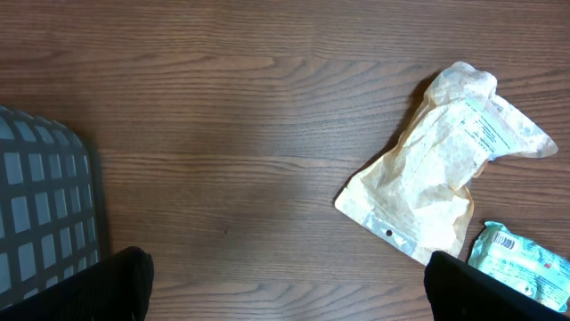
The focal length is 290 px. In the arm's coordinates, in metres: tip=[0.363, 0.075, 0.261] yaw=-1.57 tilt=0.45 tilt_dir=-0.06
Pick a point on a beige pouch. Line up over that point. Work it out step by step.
Beige pouch: at (406, 199)
Where the gripper would land: (278, 186)
Gap right in the picture ≈ 0.146 m
Gap up in the picture ≈ -0.010 m
Picture right, in the arm's axes = (cos(yaw), sin(yaw)) = (cos(-1.57), sin(-1.57)) = (0.001, -1.000)
Picture up, in the arm's axes = (-sin(yaw), cos(yaw)) = (1.000, 0.001)
Move = gap right × picture right + gap up × picture up = 0.146 × (0.001, -1.000) + (-0.010) × (1.000, 0.001) = (-0.010, -0.146) m
Target = tip + move = (0.363, 0.075) + (-0.010, -0.146) = (0.353, -0.071) m
Length of the move = √((-0.010)² + (-0.146)²) = 0.146 m
Already lined up (within 0.02 m)? 0.146 ≥ 0.02, so no
